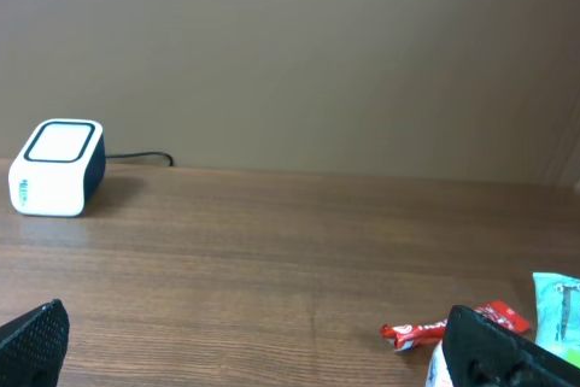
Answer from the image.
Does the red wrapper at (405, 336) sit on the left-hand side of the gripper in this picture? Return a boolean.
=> False
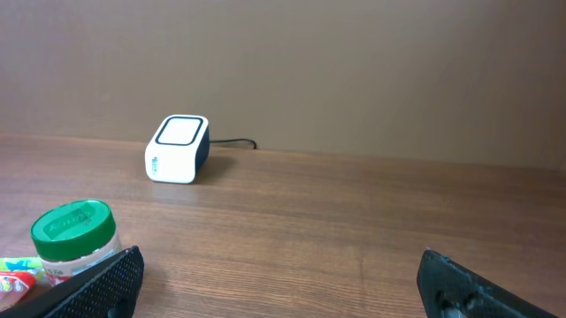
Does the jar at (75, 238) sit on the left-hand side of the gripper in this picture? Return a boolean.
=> True
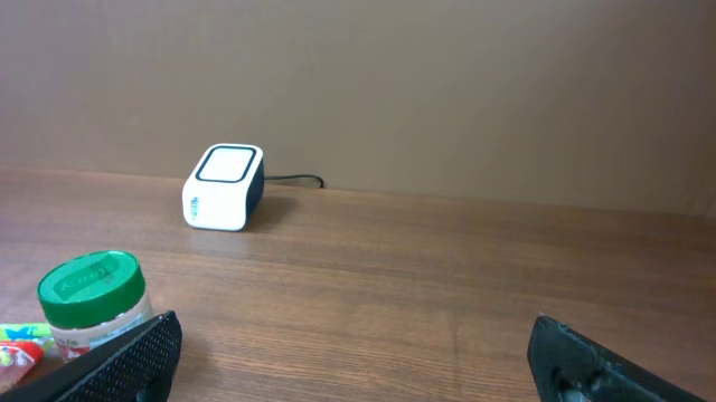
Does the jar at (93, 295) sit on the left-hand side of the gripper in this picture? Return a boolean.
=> True
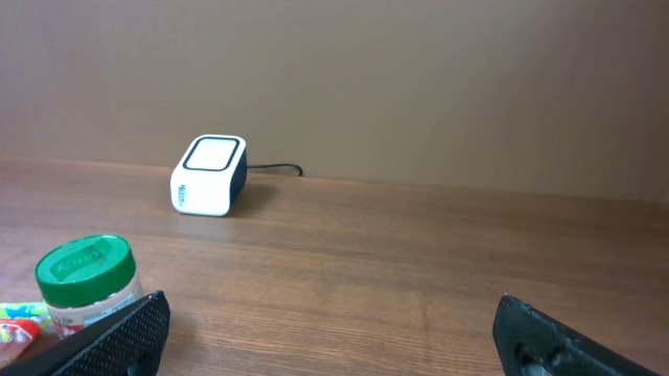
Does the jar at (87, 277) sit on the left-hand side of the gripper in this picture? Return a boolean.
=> True
